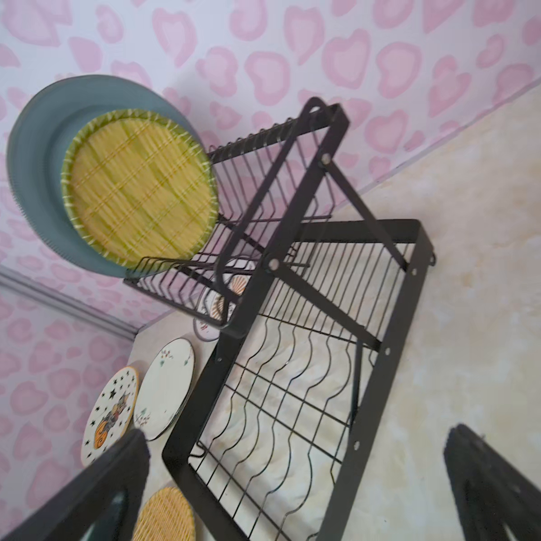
Prompt: In terms of horizontal position, does the gripper sit left of the dish rack seen at (306, 286)?
[A] Yes
[B] No
Response: [A] Yes

Prompt: The dish rack seen at (306, 286): which way does the teal-grey plate seen at (75, 100) have to move to get there, right or left?
[A] left
[B] right
Response: [B] right

Prompt: To be at the dish rack seen at (306, 286), must the yellow woven plate seen at (138, 181) go farther from the camera or closer to it?
[A] closer
[B] farther
Response: [A] closer

Prompt: In this photo, would you say the yellow woven plate seen at (138, 181) is down or up from the dish rack seen at (306, 286)?
[A] up
[B] down
Response: [A] up

